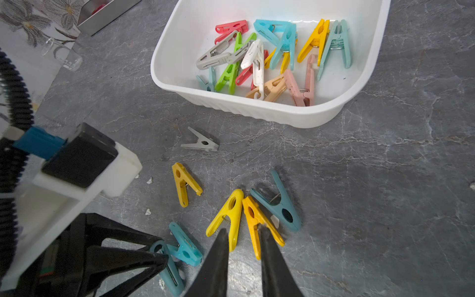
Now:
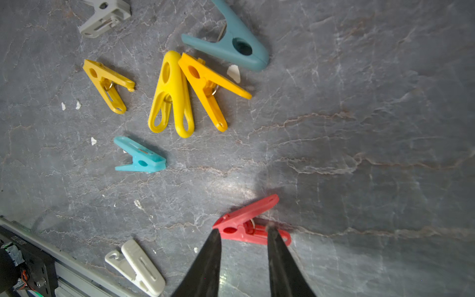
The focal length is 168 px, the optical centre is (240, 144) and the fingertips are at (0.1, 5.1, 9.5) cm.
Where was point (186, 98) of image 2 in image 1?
[238, 222]
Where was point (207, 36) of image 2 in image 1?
[263, 188]
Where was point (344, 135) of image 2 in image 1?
out of view
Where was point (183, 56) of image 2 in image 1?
[246, 198]
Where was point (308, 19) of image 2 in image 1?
[328, 213]
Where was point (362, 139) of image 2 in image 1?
out of view
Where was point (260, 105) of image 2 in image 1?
[288, 250]
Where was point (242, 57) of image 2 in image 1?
[285, 220]
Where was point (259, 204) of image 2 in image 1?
out of view
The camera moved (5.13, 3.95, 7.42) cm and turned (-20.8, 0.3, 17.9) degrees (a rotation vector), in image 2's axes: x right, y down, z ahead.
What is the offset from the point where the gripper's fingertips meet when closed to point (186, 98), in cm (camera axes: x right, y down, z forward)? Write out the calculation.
Same point in image 1: (238, 222)
Lens distortion: small
With the camera's turn undone = (238, 222) rotated by (20.8, -0.3, -17.9) degrees = (250, 154)
Shift in x = 250 − 186 = 64 px
Pixels from centre = 250 − 240 = 10 px
Depth = (focal length × move right − pixels from centre × move ahead) / shift = (168 × 5.13 − 10 × 7.42) / 64 = (861.84 − 74.2) / 64 = 787.64 / 64 = 12.3 cm
Right of the camera ≈ -4.0 cm
Down from the camera ≈ -3.1 cm
From the fingertips = (right, down, depth) − fingertips = (-4.0, -3.1, 12.3) − (0.1, 5.1, 9.5) = (-4.1, -8.2, 2.8) cm
Would closing now pinch that exact spot? no
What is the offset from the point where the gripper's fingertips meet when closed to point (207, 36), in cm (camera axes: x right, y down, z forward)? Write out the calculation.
Same point in image 1: (263, 188)
Lens distortion: small, but non-square pixels can throw off triangulation
Depth by eye ≈ 11.9 cm
Right of the camera ≈ -2.4 cm
Down from the camera ≈ -7.1 cm
From the fingertips = (right, down, depth) − fingertips = (-2.4, -7.1, 11.9) − (0.1, 5.1, 9.5) = (-2.5, -12.2, 2.4) cm
Would closing now pinch that exact spot? no
